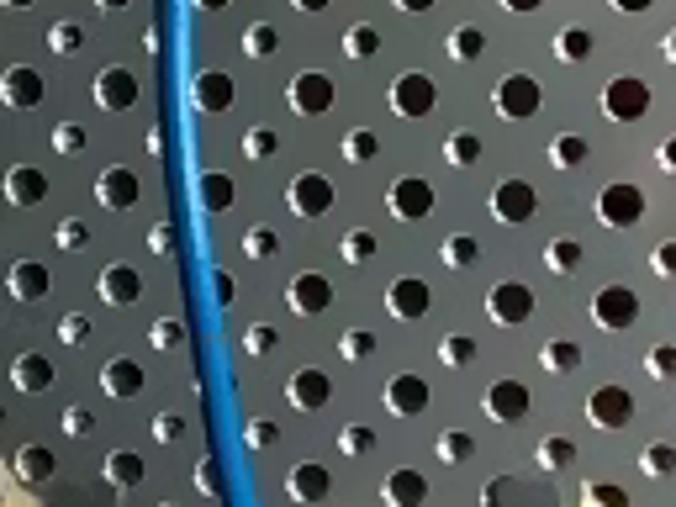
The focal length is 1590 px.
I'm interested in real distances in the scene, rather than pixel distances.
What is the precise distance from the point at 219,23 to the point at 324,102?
0.03m

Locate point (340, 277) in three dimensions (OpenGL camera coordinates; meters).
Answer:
(0.001, -0.005, -0.318)

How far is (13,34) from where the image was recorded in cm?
32.0

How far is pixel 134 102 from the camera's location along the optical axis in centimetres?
31.8

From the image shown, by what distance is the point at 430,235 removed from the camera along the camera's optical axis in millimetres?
313

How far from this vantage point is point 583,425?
31.5 cm

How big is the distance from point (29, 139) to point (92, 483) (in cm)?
7.4

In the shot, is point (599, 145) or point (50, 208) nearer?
point (599, 145)

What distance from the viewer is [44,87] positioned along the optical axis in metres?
0.32

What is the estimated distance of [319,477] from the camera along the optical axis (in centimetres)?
33.2

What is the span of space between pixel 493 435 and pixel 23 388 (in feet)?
0.33

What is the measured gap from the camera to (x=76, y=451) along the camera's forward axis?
0.34 metres

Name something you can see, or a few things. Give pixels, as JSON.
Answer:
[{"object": "blue cable", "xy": [187, 134]}]

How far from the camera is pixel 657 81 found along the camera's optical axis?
0.30m

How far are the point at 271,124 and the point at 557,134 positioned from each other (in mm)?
56

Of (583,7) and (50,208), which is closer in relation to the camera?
(583,7)

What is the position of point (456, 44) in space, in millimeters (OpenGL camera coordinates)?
(23, 40, -307)
